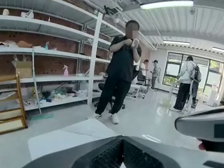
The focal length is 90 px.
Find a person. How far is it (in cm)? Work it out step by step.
Location: (121, 71)
Edge pixels: (107, 68), (133, 73)
Size in the image = √((133 − 107)² + (73 − 68)²) = 26 px
True size ≈ 38.2 cm
Depth = focal length × true size / size in the image = 90 × 38.2 / 26 = 132.2 cm
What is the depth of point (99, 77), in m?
2.041
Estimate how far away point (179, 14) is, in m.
1.999
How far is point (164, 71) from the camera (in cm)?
523.5
